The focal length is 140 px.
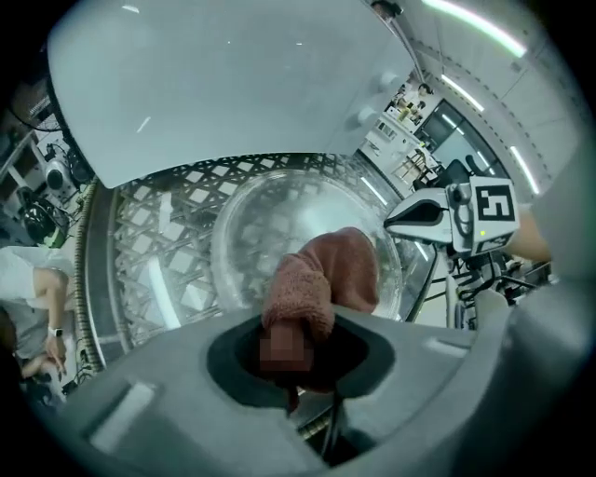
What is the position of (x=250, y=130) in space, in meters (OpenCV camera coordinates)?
(-0.062, -0.134, 0.151)

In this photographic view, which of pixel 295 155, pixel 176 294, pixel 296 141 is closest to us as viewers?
pixel 176 294

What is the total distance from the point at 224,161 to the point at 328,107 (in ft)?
0.600

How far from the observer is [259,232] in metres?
0.159

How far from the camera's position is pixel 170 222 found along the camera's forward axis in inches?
5.20

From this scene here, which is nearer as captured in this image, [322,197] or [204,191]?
[204,191]

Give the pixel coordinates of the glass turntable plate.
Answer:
(243,221)

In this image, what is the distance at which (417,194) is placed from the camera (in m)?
0.182

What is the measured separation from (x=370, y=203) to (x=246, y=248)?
0.855ft

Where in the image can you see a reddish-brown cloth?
(322, 278)

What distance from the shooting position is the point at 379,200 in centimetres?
29.5

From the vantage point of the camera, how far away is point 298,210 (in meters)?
0.200

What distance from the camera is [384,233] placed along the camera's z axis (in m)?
0.224

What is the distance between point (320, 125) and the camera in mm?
191

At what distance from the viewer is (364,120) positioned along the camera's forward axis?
19.2 centimetres

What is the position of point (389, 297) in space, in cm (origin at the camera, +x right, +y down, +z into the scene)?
(13.0, 8.9, 16.9)

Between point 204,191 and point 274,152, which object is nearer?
point 204,191

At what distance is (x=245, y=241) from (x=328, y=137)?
0.228m

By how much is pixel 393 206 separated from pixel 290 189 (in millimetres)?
265
